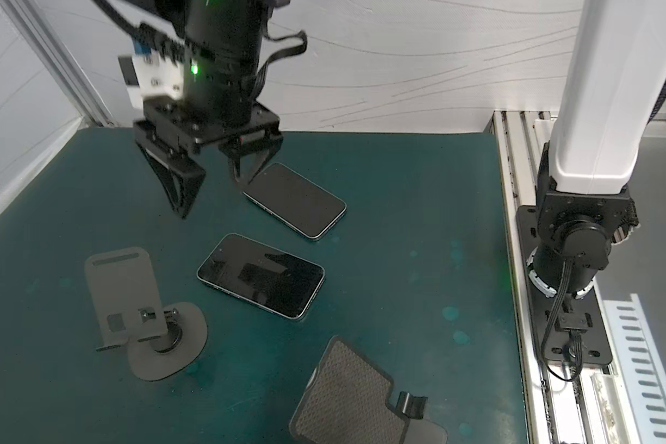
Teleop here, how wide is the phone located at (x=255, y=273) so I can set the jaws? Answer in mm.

Roughly 70 mm.

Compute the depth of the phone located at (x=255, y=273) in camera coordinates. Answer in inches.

Roughly 17.3 in.

